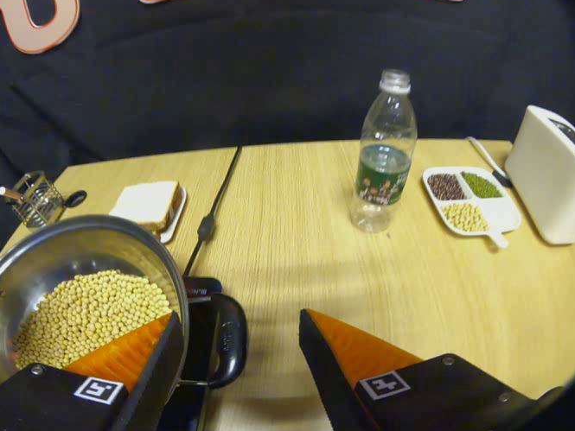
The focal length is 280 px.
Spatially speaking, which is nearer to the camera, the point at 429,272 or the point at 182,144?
the point at 429,272

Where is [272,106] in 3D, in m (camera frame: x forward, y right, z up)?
(0.519, -0.023, 0.251)

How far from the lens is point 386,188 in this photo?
0.296m

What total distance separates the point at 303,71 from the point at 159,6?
31.9 cm

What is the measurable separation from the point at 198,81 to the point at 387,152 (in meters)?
0.410

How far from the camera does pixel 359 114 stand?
53.4 cm

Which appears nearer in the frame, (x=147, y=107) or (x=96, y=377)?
(x=96, y=377)

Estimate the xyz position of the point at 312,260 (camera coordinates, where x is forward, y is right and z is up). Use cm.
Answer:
(33.9, 3.3, -6.4)

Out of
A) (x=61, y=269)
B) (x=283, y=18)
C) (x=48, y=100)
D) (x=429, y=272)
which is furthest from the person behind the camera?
(x=48, y=100)

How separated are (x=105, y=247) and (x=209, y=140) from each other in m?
0.405

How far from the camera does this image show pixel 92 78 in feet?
1.376

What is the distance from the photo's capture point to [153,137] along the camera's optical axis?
1.843ft

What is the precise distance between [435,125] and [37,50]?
0.982 meters

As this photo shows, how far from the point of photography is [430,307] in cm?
27.4

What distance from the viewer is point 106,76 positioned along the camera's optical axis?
42.4 cm

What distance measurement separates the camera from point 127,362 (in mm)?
83

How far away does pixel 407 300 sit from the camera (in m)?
0.286

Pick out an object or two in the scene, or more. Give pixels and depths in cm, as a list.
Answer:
- table [373, 286]: 30.6 cm
